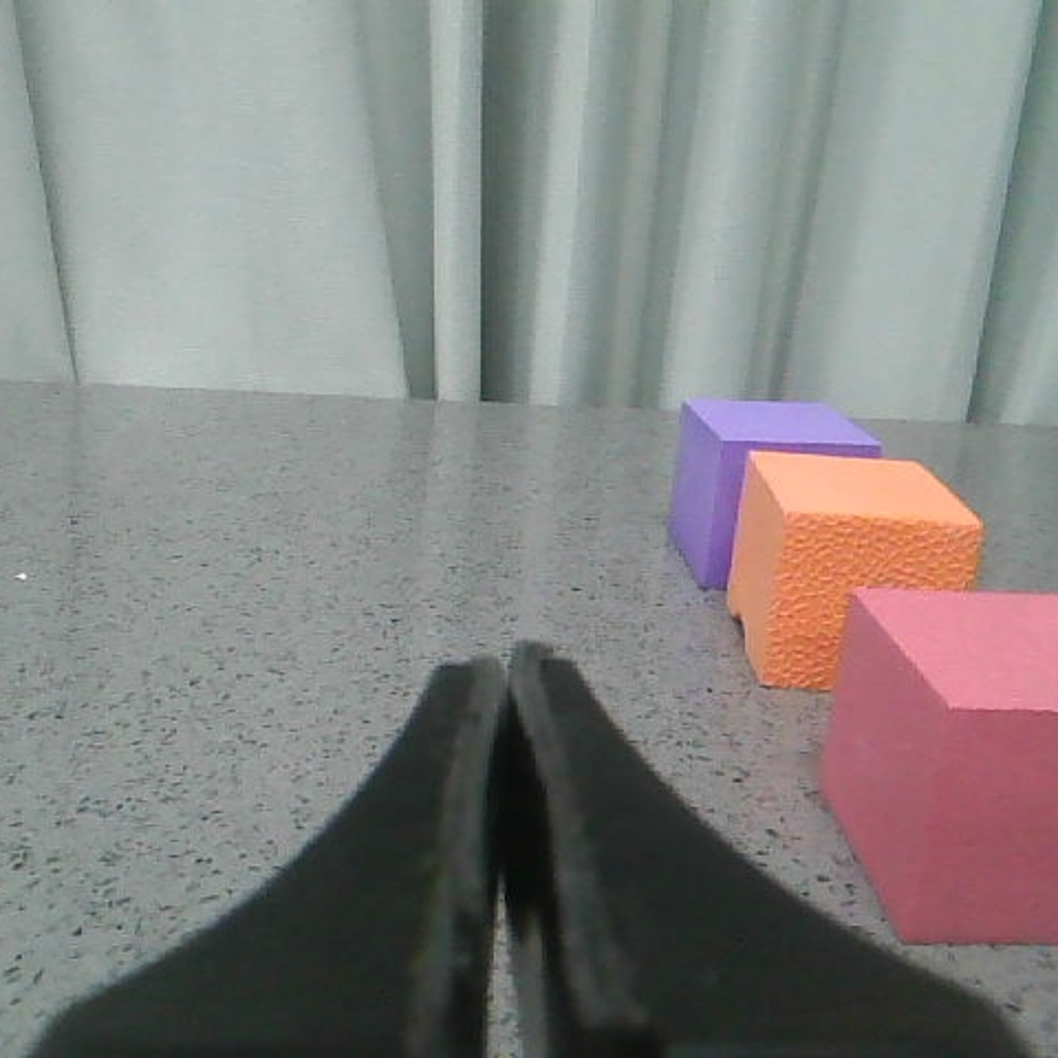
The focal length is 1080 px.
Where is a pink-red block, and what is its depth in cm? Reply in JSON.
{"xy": [1017, 754], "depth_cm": 22.4}
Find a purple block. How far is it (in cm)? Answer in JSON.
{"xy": [724, 430], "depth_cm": 40.7}
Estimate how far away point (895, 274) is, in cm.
65.7
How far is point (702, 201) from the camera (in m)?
0.639
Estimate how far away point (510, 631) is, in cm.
37.0
